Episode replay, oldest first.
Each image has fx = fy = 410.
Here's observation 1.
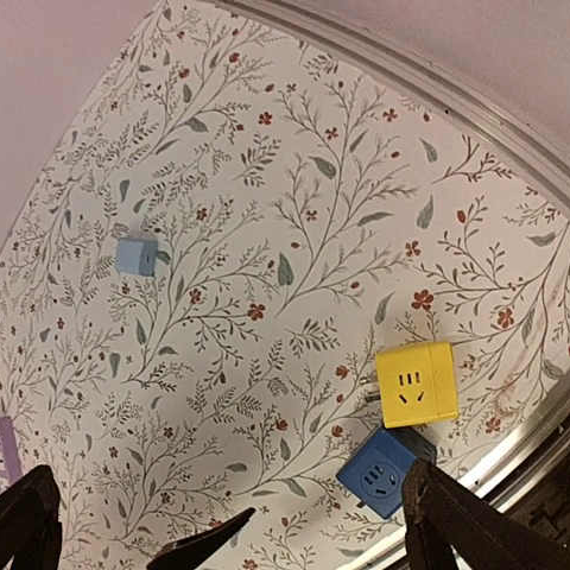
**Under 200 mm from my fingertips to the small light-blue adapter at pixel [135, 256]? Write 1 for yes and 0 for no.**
0

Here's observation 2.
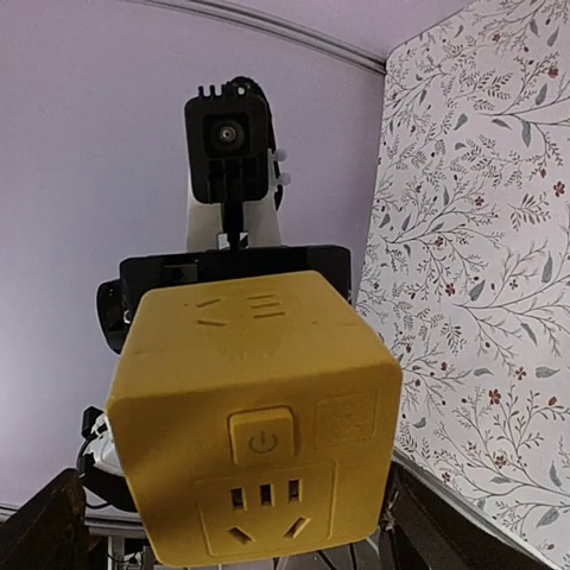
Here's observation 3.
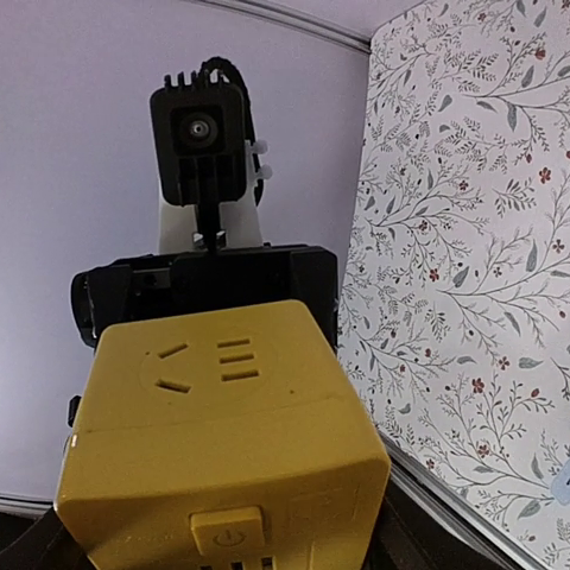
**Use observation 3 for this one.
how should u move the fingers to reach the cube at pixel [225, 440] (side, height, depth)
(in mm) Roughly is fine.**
left: 2, up: 35, back: 15

